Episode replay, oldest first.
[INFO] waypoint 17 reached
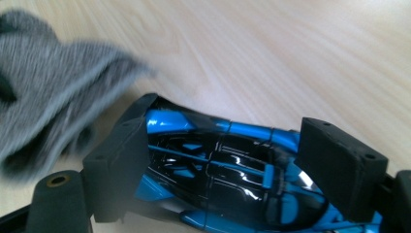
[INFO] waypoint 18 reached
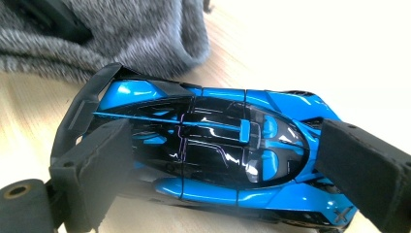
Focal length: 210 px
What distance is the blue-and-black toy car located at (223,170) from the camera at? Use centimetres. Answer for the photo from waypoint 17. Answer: Approx. 10.5 cm
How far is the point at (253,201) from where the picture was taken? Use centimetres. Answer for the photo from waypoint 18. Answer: Approx. 9.0 cm
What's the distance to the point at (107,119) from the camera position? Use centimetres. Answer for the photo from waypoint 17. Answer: Approx. 16.9 cm
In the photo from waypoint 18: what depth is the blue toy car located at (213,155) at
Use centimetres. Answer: Approx. 9.3 cm
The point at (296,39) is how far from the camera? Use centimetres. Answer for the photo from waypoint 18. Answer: Approx. 17.3 cm
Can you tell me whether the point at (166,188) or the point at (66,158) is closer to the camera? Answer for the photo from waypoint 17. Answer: The point at (166,188)
